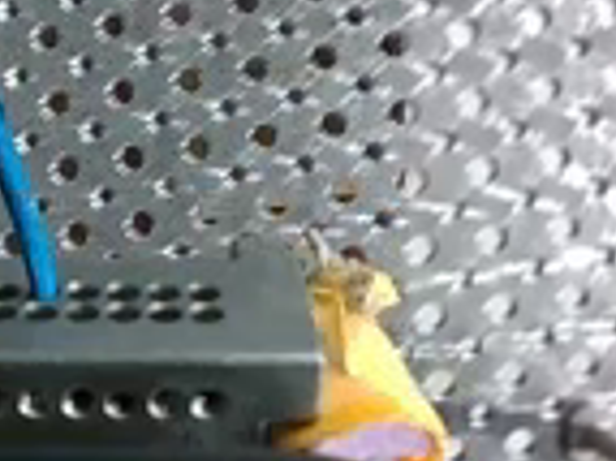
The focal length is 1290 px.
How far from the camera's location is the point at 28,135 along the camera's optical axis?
383 mm

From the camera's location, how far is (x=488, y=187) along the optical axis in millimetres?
390

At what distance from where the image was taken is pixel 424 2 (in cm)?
38.8

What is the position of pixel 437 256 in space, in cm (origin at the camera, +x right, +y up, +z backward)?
(3.7, -0.8, -38.9)

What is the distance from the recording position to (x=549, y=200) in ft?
1.282

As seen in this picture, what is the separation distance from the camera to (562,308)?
15.45 inches

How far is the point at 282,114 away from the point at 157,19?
0.047m

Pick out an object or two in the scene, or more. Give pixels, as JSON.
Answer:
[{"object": "connector", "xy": [84, 333]}]

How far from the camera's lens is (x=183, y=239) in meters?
0.385

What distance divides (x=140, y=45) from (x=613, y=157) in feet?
0.458

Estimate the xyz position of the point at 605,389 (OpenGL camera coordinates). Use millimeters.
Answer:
(84, -46, -394)

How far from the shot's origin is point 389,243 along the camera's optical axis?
0.388m

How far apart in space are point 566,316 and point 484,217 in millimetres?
37

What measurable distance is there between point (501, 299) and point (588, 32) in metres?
0.080

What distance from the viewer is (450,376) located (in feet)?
1.284
